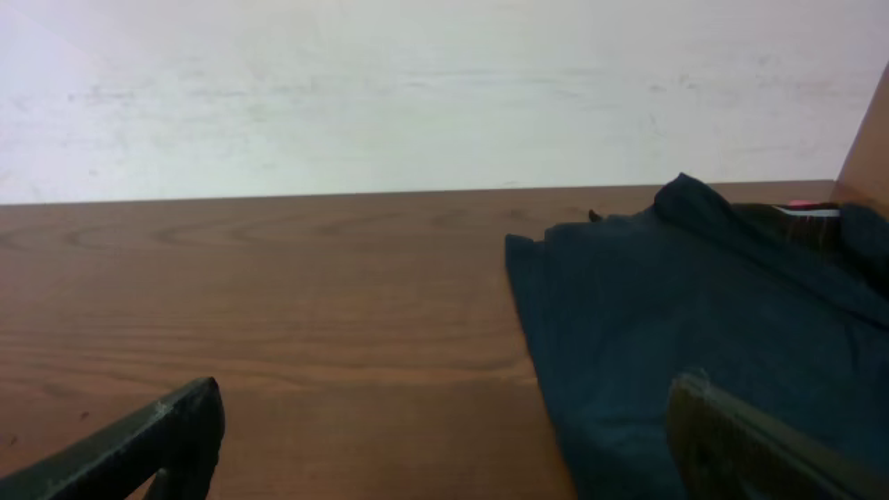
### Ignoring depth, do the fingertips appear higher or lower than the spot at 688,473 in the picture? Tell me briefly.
In the picture, the fingertips appear higher than the spot at 688,473.

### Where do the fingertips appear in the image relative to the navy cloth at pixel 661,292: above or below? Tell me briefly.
The fingertips appear below the navy cloth at pixel 661,292 in the image.

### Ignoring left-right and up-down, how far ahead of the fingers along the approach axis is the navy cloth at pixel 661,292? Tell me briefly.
Estimated 0.247 meters.

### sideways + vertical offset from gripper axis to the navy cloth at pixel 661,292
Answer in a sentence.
Shift 0.178 meters to the right and 0.113 meters down.

